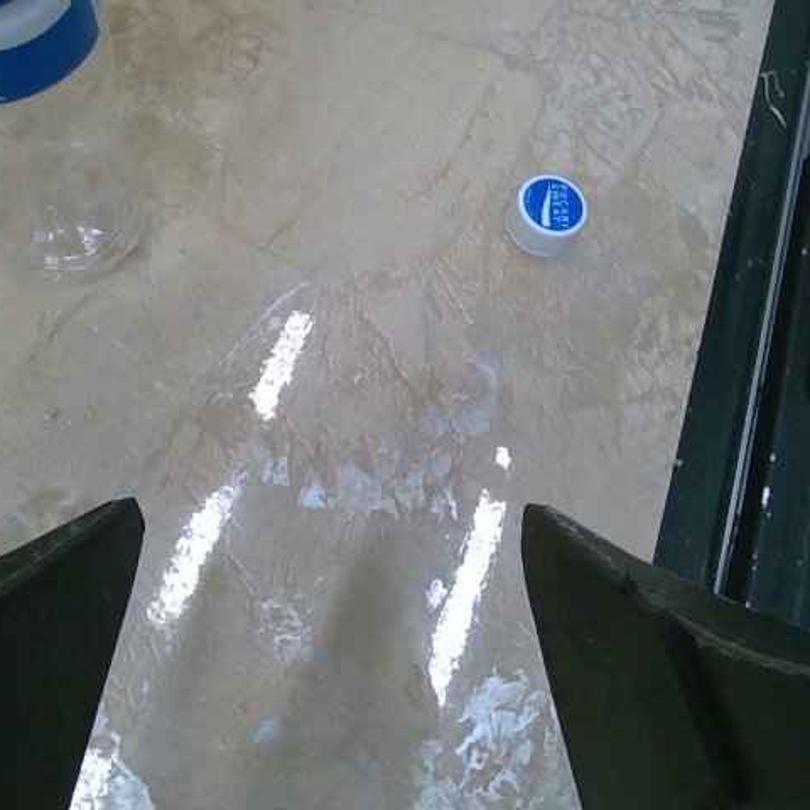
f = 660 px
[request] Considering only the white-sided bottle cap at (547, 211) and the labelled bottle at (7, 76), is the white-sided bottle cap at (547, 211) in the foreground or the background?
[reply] The background.
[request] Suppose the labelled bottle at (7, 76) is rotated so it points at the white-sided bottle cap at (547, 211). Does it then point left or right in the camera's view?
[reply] Right.
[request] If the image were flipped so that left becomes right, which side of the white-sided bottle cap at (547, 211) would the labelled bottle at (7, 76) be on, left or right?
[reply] Right.
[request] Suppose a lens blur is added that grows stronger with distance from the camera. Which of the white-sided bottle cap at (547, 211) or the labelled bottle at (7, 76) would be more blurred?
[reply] The white-sided bottle cap.
